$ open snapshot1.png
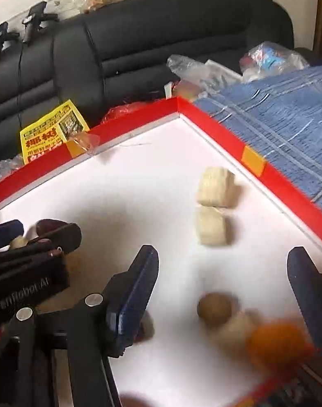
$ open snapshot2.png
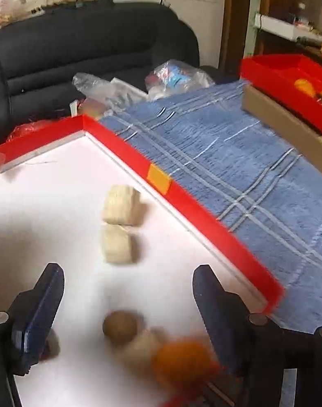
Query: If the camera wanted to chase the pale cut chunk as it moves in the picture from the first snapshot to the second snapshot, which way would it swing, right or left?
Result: left
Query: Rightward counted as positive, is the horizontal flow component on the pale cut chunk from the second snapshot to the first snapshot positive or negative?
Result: positive
